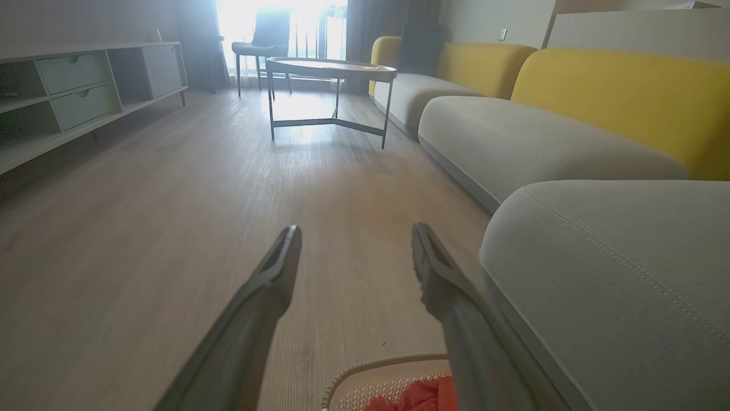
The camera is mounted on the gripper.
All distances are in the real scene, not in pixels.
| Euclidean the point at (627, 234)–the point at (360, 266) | 60.0 cm |
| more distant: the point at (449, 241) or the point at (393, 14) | The point at (393, 14) |
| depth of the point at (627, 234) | 44.5 cm |
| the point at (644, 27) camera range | 140.4 cm |
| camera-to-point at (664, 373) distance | 34.1 cm |
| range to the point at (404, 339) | 62.9 cm |
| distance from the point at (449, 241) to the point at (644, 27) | 167.3 cm |
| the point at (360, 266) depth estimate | 82.3 cm |
